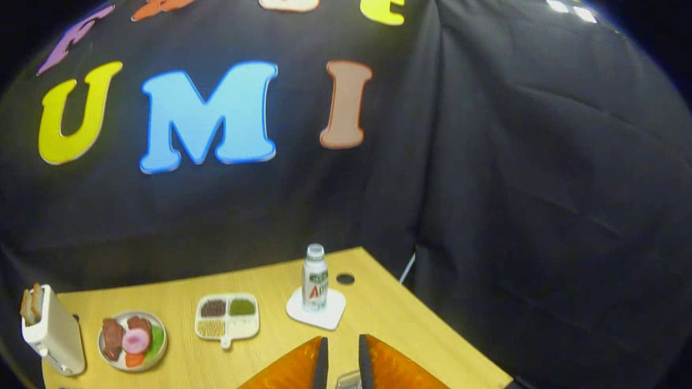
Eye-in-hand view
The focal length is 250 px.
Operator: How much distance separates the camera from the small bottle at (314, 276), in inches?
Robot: 19.7
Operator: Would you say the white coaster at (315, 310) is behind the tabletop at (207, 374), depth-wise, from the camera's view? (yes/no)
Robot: Yes.
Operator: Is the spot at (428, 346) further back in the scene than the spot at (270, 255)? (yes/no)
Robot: No.
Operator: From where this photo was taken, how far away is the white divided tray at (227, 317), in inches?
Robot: 18.6
